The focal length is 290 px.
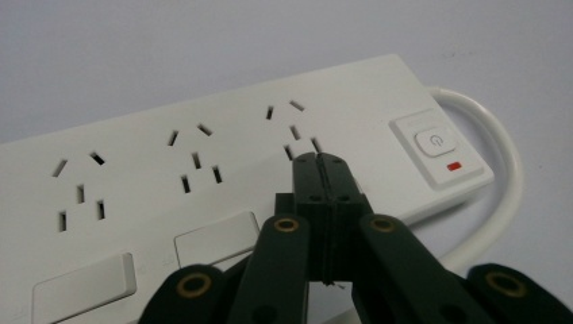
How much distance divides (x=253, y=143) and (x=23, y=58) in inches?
6.44

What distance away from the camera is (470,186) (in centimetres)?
12.4

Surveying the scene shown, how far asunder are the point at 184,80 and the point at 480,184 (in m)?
0.165

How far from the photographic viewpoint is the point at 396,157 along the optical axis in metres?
0.128

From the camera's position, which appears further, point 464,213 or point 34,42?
point 34,42

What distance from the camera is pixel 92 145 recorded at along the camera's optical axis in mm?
121

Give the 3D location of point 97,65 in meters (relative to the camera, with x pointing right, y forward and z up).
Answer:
(-0.116, 0.179, 0.060)

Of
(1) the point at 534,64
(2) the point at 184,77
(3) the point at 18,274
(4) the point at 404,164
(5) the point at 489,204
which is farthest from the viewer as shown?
(1) the point at 534,64

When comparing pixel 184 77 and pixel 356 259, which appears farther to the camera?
pixel 184 77

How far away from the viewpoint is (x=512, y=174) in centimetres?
14.0

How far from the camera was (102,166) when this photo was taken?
0.383 feet

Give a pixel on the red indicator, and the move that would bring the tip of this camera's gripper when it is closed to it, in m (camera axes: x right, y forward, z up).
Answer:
(454, 166), offset (0.063, 0.013, 0.006)

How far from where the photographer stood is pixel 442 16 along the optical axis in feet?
0.748

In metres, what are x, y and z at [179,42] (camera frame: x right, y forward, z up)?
(-0.071, 0.194, 0.080)

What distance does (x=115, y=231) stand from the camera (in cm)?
10.4

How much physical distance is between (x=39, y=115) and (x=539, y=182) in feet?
0.893

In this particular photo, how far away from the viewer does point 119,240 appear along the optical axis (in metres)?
0.103

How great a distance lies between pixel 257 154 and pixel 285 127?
0.063 feet
